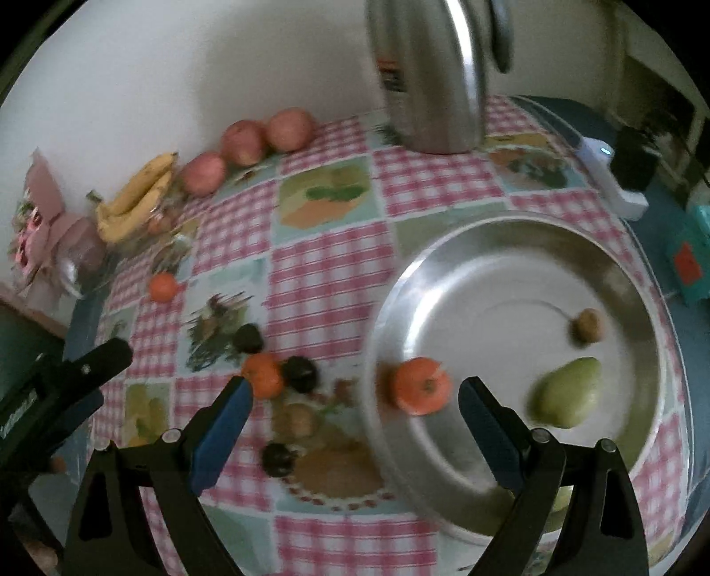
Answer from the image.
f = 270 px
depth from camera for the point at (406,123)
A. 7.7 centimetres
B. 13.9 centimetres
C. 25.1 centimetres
C
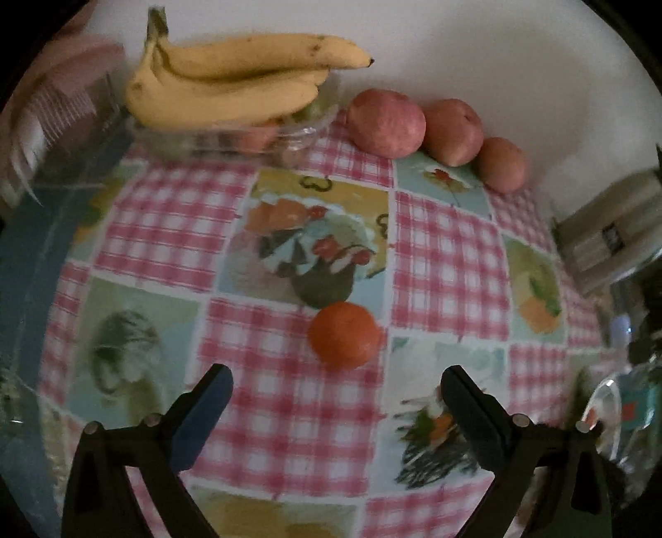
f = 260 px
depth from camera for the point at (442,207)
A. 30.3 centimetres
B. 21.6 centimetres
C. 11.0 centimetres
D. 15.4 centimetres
B
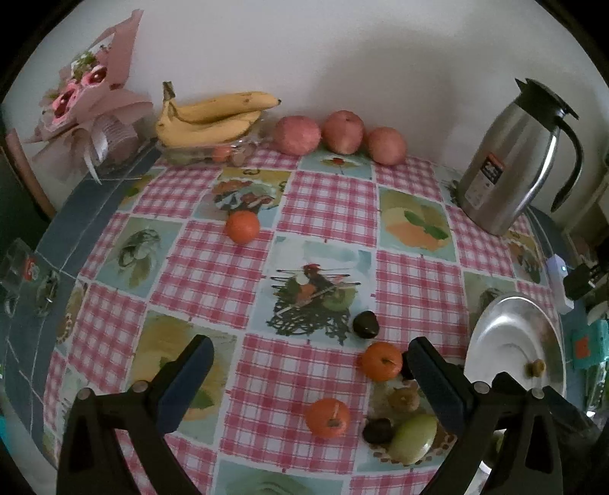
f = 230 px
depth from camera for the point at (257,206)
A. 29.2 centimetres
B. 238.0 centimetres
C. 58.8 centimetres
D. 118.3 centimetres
A
